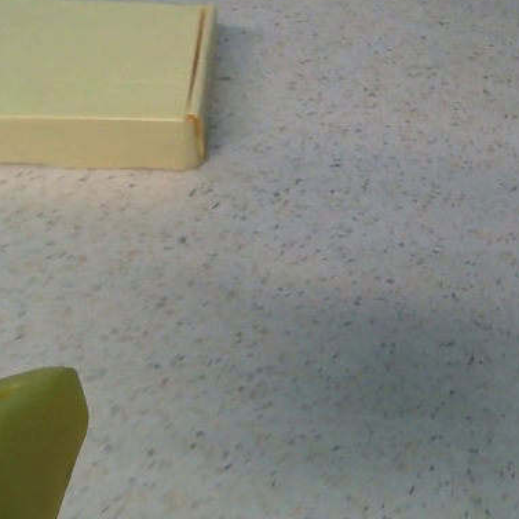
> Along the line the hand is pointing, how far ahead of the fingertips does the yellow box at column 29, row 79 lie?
Approximately 21.9 cm
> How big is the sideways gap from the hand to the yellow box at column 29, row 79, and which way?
17.2 cm left
